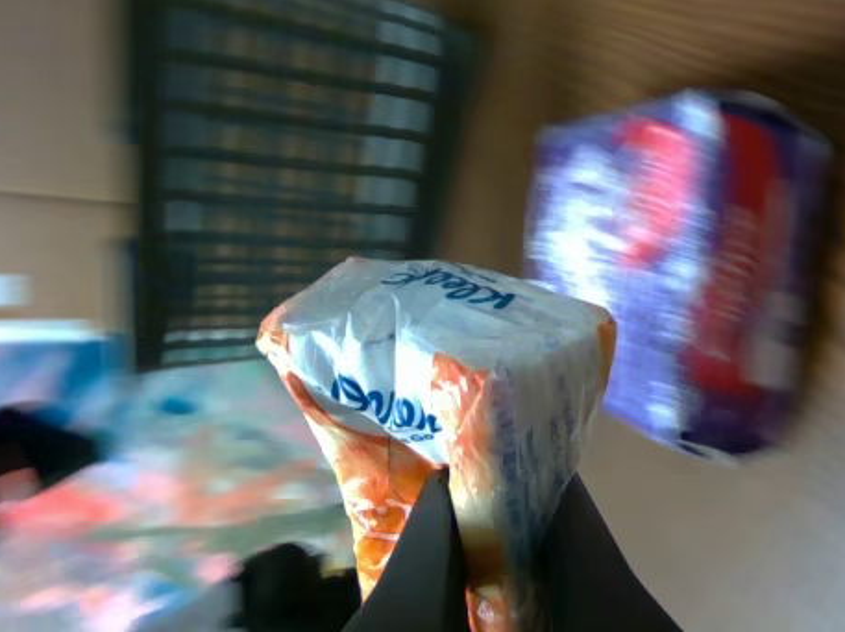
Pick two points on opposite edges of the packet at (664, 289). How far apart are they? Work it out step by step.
Actual size ≈ 12.2 cm
Edges: (645, 434), (691, 91)
Size in the image = √((691 − 645)² + (434 − 91)²) = 346 px
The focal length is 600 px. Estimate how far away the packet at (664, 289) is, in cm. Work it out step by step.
Depth = focal length × actual size ÷ size in the image = 600 × 12.2 ÷ 346 = 21.2 cm
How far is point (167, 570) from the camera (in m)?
1.216
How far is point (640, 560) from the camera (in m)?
0.299
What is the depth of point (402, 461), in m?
0.098
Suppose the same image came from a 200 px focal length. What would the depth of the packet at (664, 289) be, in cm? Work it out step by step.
Depth = focal length × actual size ÷ size in the image = 200 × 12.2 ÷ 346 = 7.1 cm
